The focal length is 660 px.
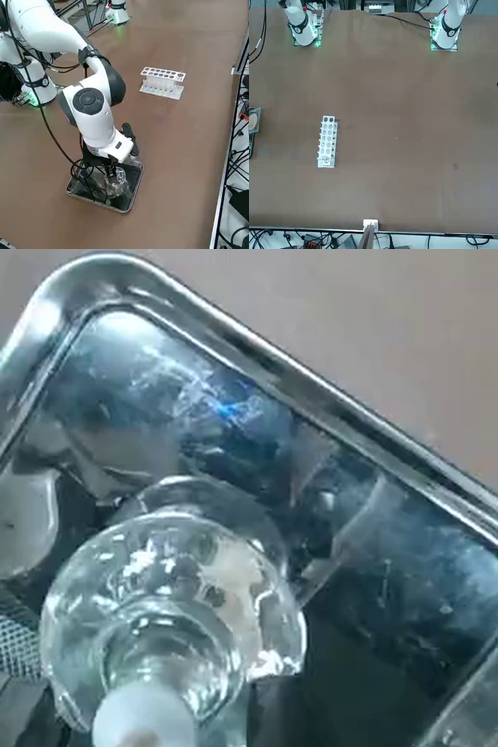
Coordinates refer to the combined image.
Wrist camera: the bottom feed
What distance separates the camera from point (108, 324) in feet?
0.713

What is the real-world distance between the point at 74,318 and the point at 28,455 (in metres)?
0.049

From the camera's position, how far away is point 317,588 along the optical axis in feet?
0.767

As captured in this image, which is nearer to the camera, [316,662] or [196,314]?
[196,314]

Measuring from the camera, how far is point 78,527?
0.228 m

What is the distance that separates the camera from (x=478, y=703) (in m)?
0.237

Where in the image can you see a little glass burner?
[173,612]

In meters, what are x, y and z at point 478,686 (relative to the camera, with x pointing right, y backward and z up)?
(0.079, -0.238, -0.066)

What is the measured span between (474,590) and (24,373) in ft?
0.556

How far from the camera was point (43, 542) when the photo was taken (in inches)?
9.02

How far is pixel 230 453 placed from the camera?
22.6 cm

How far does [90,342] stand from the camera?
0.716ft

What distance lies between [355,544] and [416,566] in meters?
0.023

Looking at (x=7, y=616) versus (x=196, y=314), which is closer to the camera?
(x=196, y=314)

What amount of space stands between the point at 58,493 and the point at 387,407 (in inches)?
4.56

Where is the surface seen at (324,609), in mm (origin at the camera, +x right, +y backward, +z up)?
(26, -235, -39)

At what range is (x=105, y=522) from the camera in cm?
22.8
